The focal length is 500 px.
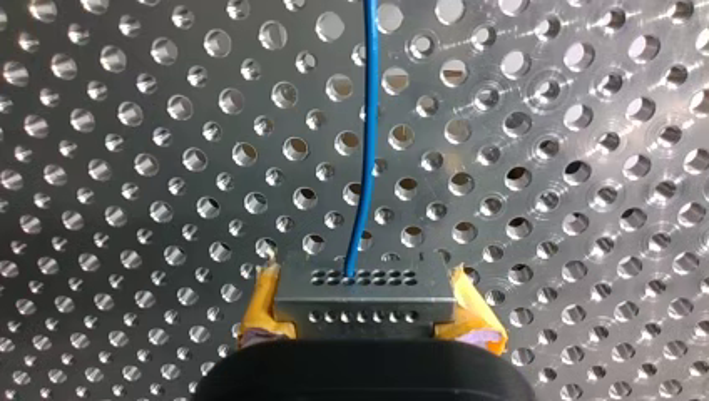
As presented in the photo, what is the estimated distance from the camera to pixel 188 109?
0.621ft

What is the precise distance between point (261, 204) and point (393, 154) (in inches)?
2.28

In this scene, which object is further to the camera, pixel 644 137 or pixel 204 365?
pixel 204 365

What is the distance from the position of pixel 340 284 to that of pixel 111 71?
5.13 inches

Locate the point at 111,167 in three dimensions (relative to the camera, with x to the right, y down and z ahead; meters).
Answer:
(-0.097, -0.019, 0.201)

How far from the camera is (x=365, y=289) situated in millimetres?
113

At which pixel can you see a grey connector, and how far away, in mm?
(363, 296), 111 mm

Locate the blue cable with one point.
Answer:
(370, 126)

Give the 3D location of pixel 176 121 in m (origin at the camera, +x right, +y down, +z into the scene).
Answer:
(-0.068, -0.035, 0.190)

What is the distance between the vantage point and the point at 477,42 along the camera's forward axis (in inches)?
6.60

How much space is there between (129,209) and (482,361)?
174 millimetres

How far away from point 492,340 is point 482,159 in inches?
3.58

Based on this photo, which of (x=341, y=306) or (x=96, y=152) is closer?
(x=341, y=306)

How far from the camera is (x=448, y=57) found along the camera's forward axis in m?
0.170

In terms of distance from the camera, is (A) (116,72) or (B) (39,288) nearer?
(A) (116,72)

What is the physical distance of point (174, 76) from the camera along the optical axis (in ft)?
0.600

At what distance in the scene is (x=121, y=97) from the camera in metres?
0.189

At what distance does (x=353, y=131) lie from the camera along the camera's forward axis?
0.184m

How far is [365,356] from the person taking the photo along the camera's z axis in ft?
0.252
